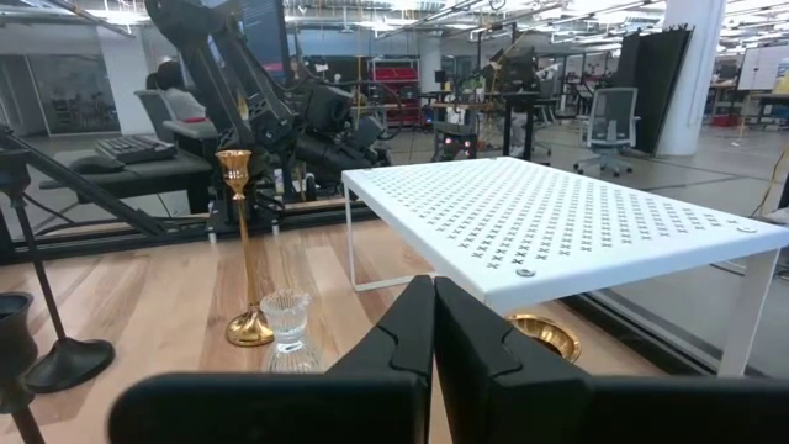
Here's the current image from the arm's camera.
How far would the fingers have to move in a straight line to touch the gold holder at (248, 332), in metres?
0.357 metres.
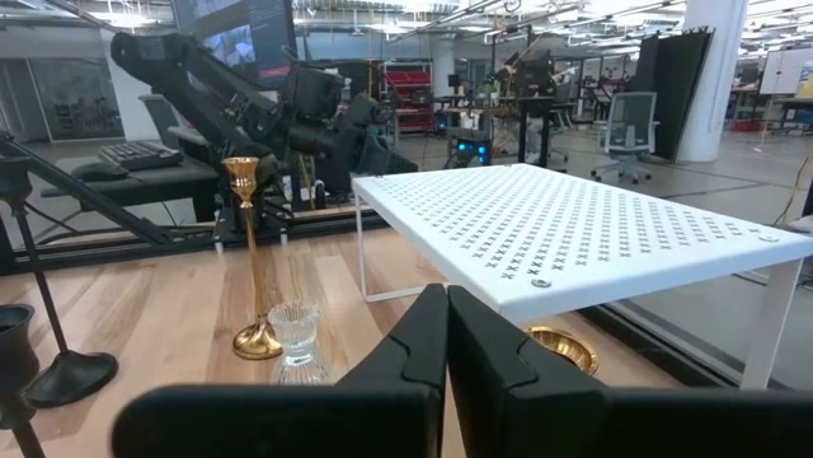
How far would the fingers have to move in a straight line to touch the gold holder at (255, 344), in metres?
0.357 metres.
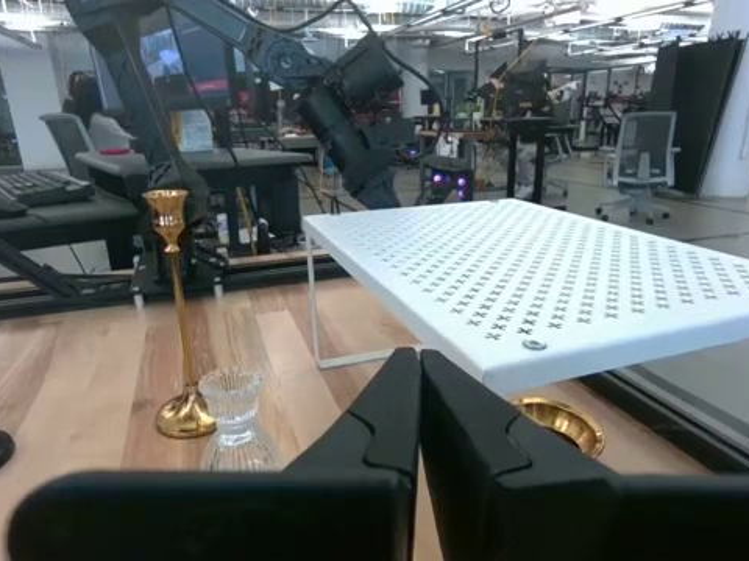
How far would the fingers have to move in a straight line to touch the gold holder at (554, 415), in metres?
0.343 metres.
